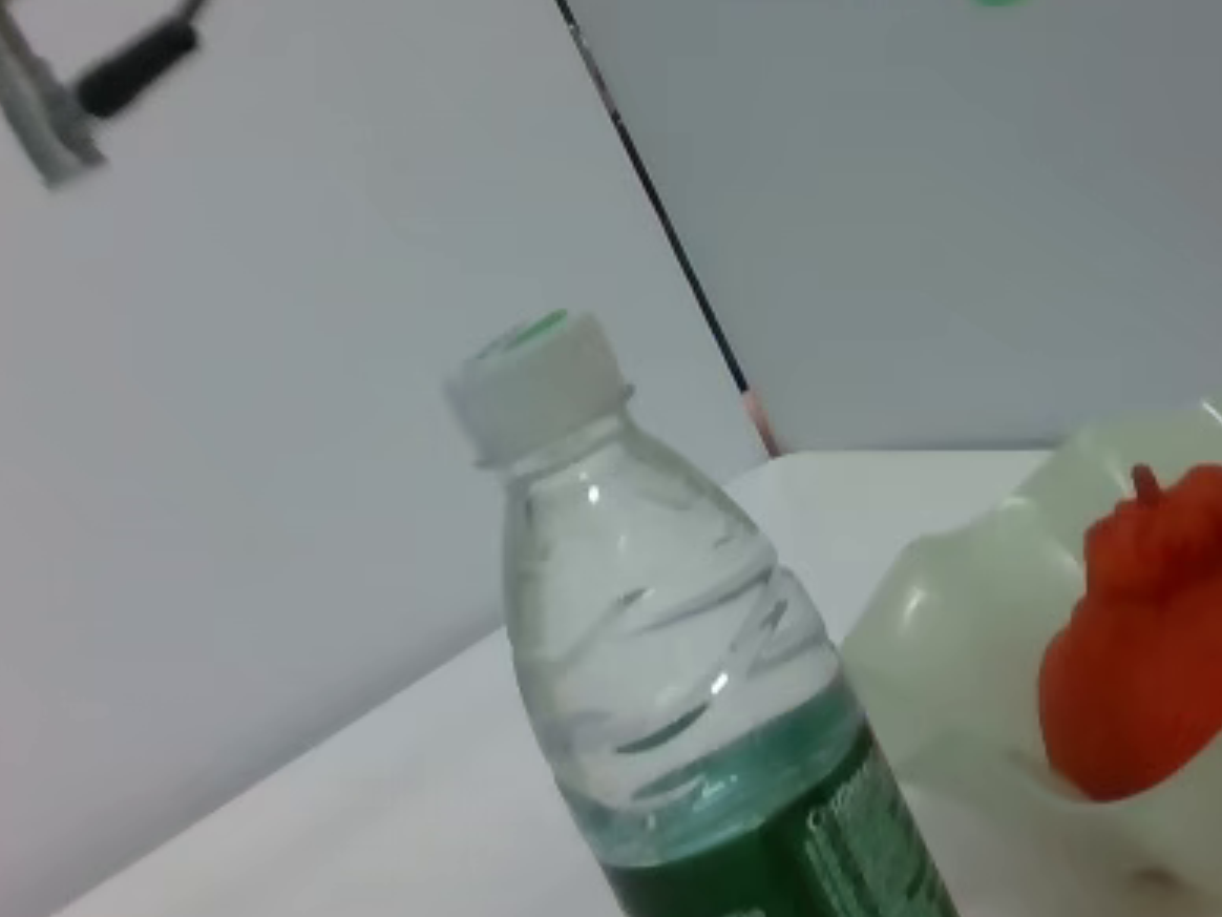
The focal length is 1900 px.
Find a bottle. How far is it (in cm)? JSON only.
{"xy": [719, 783], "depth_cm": 35.1}
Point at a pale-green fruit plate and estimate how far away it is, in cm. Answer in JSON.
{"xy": [971, 625], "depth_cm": 52.2}
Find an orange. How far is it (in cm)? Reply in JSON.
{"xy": [1192, 625], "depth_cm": 42.9}
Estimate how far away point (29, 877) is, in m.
0.788
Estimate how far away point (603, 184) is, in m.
0.901
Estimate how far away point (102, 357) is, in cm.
80.2
